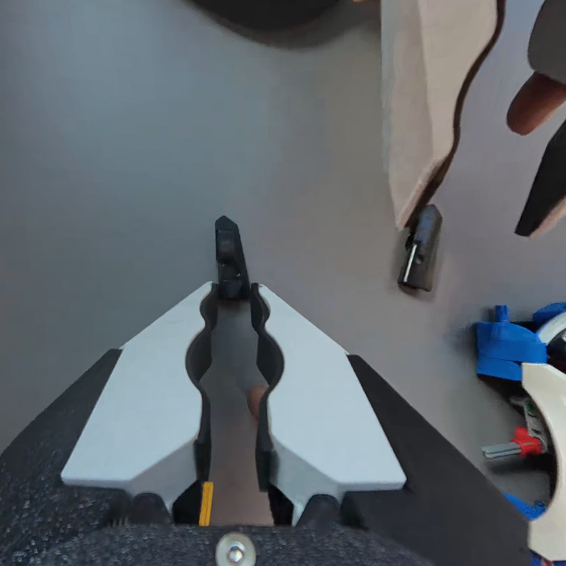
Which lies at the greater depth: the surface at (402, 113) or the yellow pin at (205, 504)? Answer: the yellow pin at (205, 504)
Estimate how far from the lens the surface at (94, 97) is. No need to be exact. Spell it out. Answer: fifteen centimetres
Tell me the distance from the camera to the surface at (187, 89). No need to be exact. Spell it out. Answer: sixteen centimetres
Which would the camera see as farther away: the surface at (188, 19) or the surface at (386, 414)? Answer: the surface at (188, 19)
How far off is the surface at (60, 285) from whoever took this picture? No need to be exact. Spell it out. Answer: fourteen centimetres
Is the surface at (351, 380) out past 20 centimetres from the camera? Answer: nope
